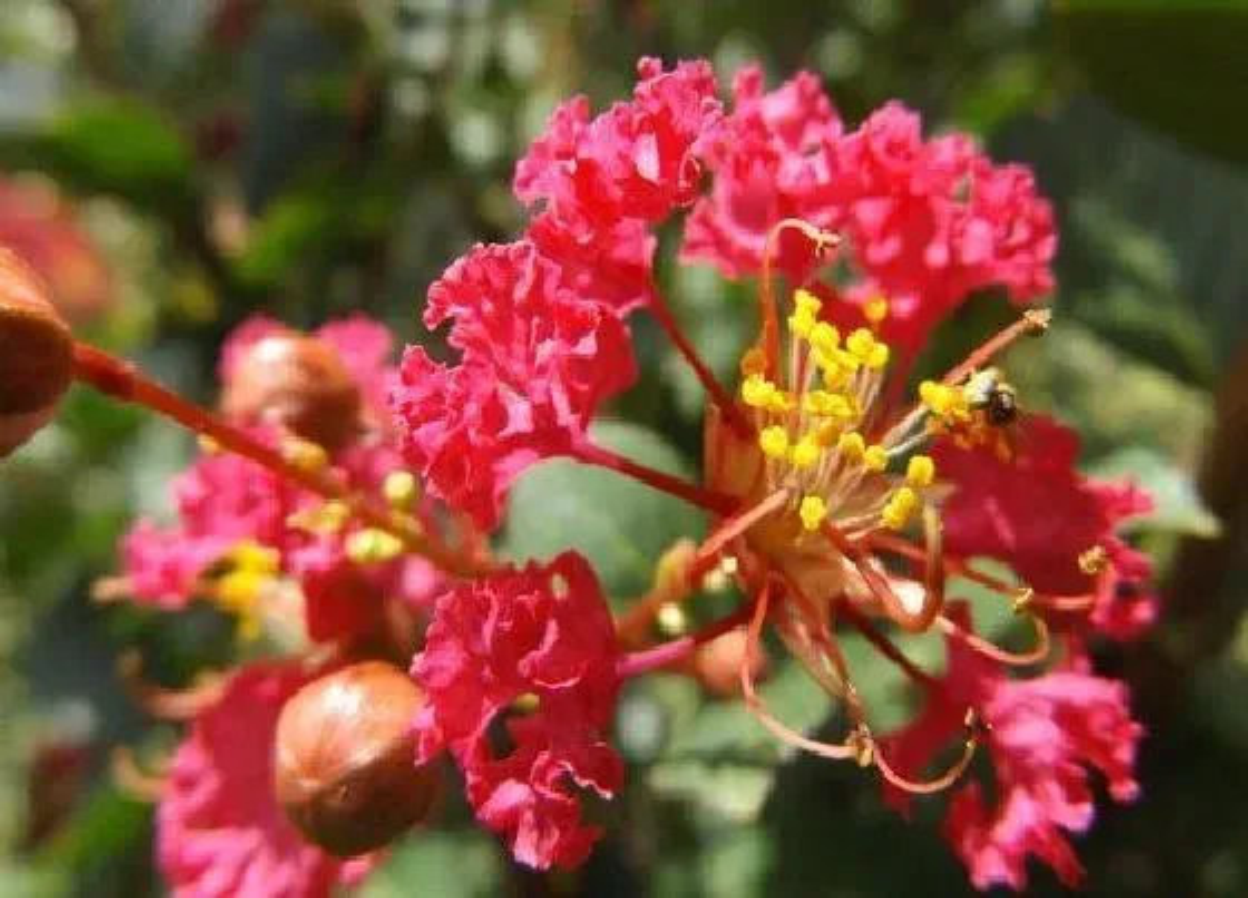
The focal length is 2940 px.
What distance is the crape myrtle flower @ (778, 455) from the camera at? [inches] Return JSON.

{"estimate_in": 5.4}

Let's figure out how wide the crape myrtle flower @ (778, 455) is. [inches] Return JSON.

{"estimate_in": 1.5}

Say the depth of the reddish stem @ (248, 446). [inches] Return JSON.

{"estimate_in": 5.4}

